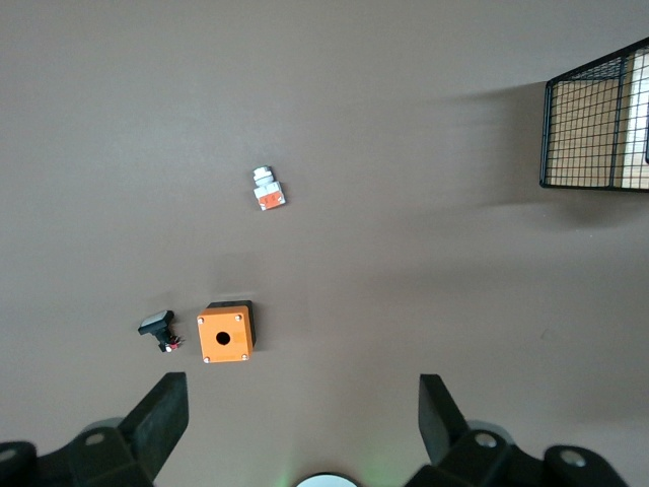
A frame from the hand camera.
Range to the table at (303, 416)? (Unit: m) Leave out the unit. 0.690
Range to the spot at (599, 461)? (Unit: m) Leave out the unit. 0.097
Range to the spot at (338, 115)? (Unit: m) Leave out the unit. 0.596
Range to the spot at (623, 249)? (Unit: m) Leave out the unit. 0.631
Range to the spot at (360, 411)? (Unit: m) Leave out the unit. 0.687
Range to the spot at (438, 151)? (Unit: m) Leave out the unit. 0.605
